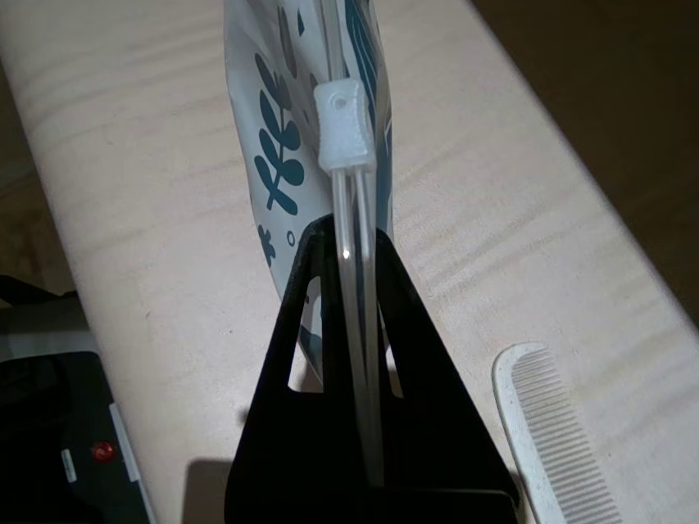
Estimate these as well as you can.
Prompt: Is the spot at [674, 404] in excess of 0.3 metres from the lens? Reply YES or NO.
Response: NO

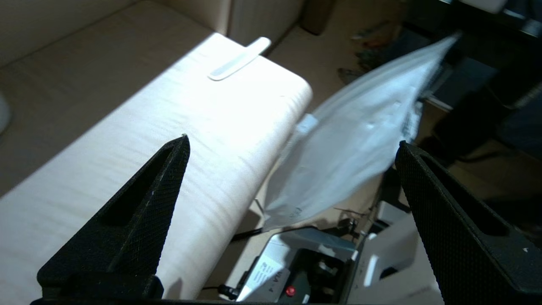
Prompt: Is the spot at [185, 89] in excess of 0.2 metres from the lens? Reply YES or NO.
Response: YES

